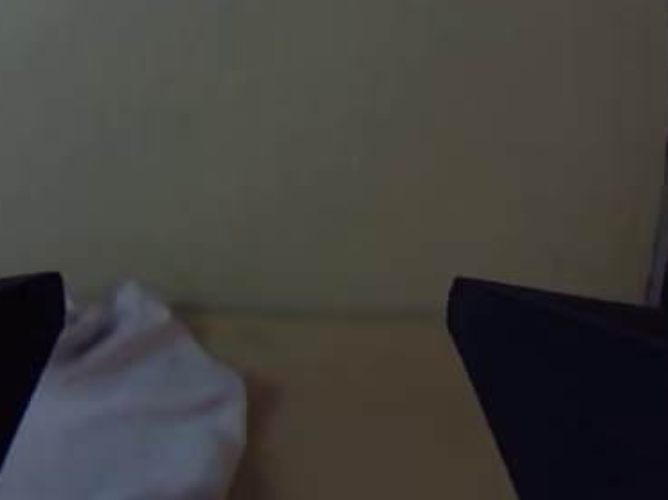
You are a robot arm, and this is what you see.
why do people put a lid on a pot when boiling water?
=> The lid traps heat and steam, so the water boils faster and uses less energy.
Taking pixel x=202, y=427 as the reference, how far behind it is pixel x=108, y=333 in depth in inches? Round it. Return JSON.
=> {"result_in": 4}
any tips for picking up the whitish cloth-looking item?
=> It looks soft, so pinch a raised fold gently and lift slowly so it doesn't slip out.
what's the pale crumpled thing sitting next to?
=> It's right next to the dark gripper finger on the left, in front of the plain wall-like panel.
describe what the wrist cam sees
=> A dim, blurry view of a whitish, crumpled, cloth-like item at lower left on a brownish surface, with a plain greenish-tan panel behind and dark gripper fingers at both sides.
How much further from the lens than pixel x=15, y=403 is pixel x=78, y=335 in inches? Round it. Return JSON.
=> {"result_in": 15}
